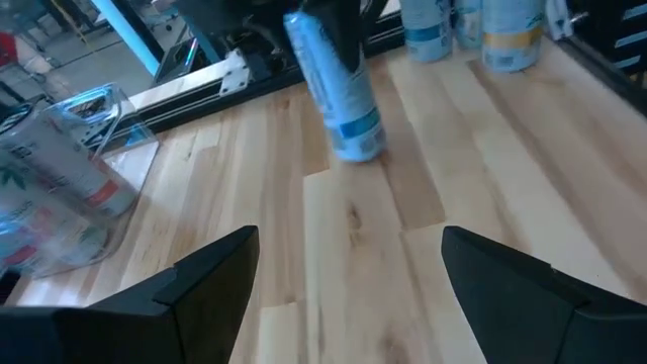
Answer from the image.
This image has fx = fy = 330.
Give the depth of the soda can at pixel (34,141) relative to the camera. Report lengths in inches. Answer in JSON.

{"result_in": 13.8}

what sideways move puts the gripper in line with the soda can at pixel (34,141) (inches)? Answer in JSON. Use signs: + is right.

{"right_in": -12.8}

